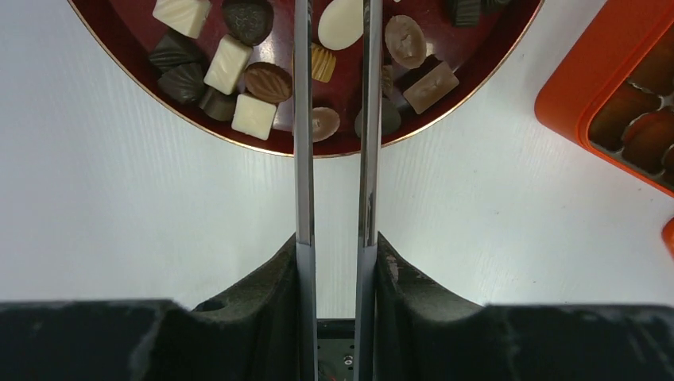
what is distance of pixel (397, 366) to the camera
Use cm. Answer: 7.0 cm.
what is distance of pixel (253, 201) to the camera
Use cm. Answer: 30.2 cm.
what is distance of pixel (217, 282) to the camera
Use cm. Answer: 34.8 cm.
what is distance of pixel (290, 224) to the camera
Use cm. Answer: 31.7 cm.
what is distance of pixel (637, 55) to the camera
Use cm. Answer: 20.2 cm.
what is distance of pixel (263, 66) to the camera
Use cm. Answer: 23.5 cm.
